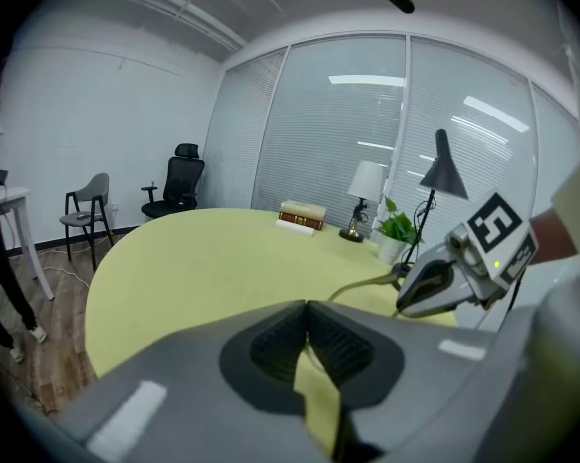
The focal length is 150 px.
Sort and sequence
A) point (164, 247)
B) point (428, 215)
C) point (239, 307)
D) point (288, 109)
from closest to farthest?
point (239, 307)
point (164, 247)
point (428, 215)
point (288, 109)

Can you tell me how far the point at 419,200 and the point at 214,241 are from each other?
3.449ft

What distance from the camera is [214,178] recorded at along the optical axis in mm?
1722

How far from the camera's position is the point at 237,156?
1.443 meters

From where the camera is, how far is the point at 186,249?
33.3 centimetres

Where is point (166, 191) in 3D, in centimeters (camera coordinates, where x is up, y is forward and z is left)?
(49.3, 161.8, 159.2)

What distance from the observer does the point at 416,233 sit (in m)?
0.419

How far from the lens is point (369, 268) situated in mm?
429

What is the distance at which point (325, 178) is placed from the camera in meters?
1.002

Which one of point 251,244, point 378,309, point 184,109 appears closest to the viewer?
point 378,309

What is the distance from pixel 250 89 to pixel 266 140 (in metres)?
0.771

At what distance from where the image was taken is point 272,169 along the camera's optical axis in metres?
1.230

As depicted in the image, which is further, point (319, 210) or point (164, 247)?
point (319, 210)

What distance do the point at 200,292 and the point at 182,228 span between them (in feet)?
1.000

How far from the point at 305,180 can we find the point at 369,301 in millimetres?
971

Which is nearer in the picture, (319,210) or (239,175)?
(319,210)

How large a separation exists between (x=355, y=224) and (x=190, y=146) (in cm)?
206.1

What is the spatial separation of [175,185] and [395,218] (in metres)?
2.228

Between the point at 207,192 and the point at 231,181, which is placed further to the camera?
the point at 207,192

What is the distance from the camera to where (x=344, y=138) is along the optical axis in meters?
0.880

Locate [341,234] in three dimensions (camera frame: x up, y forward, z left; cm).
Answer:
(-1.6, 71.8, -25.4)

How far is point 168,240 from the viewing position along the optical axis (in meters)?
0.347

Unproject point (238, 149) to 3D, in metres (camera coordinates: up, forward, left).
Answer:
(0.852, 1.422, 0.550)
